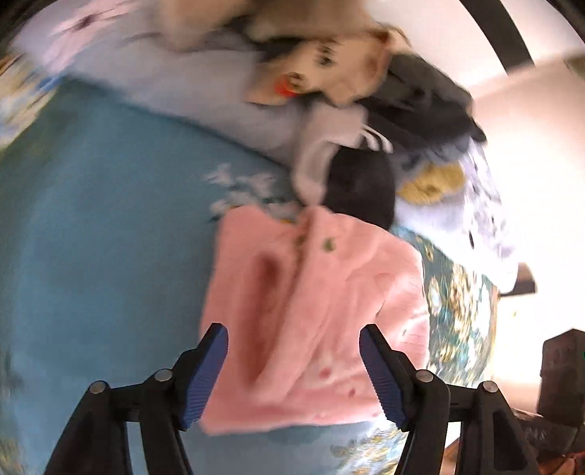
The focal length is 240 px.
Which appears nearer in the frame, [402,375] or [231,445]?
[402,375]

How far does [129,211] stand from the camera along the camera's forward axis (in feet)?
0.67

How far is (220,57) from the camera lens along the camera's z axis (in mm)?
234

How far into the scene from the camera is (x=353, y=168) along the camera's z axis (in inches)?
11.28

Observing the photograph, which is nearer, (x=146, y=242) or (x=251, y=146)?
(x=146, y=242)

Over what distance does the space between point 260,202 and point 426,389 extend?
25.1 cm

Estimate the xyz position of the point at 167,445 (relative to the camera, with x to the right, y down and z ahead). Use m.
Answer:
(-0.030, 0.050, 0.037)

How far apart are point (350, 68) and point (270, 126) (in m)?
0.12

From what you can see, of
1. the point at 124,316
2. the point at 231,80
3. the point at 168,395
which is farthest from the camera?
the point at 231,80

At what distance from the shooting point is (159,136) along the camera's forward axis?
0.23m

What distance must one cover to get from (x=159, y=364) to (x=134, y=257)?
4.17 inches

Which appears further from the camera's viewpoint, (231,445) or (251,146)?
(251,146)

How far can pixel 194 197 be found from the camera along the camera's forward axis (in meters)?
0.24

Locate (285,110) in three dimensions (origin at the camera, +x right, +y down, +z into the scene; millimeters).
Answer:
(-7, -161, 279)

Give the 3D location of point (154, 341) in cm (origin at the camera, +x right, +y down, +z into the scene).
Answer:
(-13.1, 9.6, 18.9)

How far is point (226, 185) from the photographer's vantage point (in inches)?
10.38

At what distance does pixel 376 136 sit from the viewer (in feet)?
0.92

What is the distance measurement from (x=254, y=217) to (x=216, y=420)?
0.660 ft

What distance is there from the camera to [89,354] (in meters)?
0.15

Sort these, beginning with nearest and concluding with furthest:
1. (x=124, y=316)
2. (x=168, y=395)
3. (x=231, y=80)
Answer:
(x=168, y=395), (x=124, y=316), (x=231, y=80)

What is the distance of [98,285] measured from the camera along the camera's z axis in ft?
0.57

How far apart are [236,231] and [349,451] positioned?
1.221ft

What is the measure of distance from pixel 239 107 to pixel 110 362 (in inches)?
12.33
